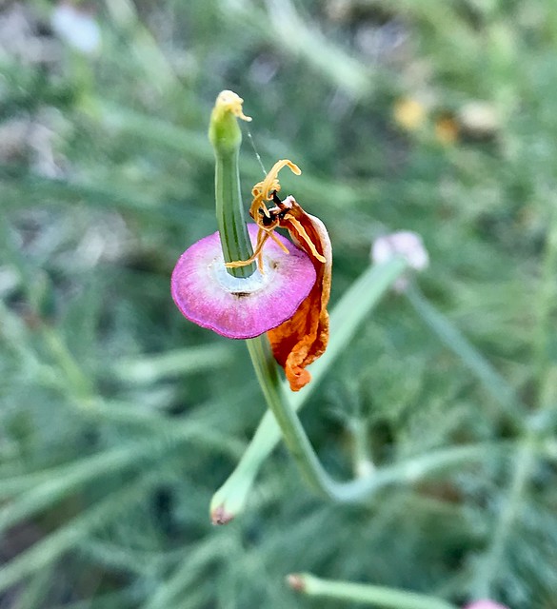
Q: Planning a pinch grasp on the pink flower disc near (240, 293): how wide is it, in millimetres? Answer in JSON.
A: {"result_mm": 12}
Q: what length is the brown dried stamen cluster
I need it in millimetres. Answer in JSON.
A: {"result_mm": 10}
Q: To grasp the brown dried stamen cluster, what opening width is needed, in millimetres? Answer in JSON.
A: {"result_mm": 5}
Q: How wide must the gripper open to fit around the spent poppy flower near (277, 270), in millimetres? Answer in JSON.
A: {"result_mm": 15}
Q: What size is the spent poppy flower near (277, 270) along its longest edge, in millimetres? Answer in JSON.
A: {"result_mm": 27}
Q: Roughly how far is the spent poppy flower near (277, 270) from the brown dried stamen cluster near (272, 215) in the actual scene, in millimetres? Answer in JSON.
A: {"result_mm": 5}
